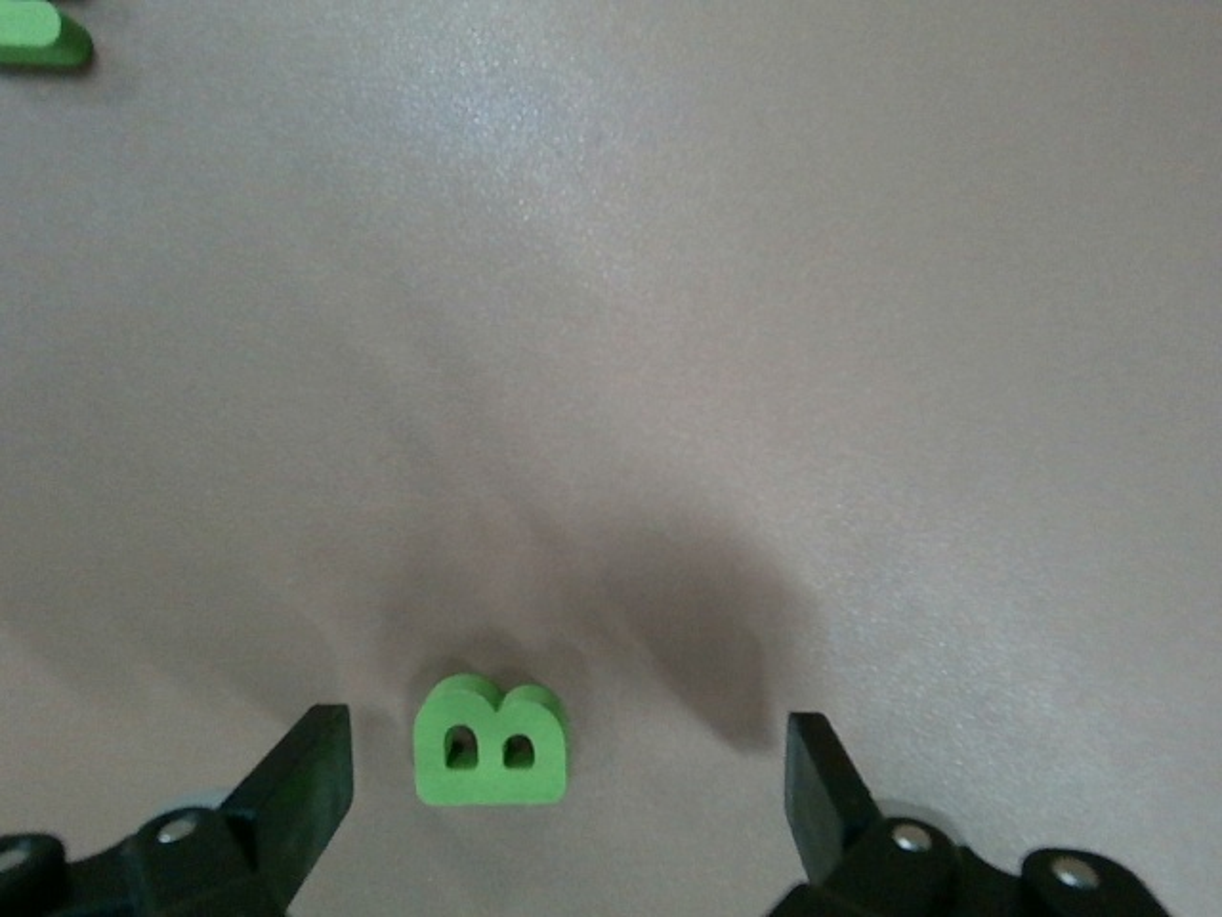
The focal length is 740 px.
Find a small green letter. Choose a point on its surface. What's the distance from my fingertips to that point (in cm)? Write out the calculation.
Where the fingertips would meet: at (570, 746), depth ≈ 16.4 cm
Small green letter: at (489, 746), depth ≈ 15.2 cm
Forward = object depth − fingertip depth = 15.2 − 16.4 = -1.2 cm
Right of the fingertips ≈ -1.6 cm
Down from the fingertips ≈ -0.5 cm
Straight-line distance = √(forward² + right² + down²) = √((-1.2)² + (-1.6)² + (-0.5)²) = 2.1 cm
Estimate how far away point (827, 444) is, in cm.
15.3
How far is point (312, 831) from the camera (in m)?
0.13
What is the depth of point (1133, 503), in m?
0.15
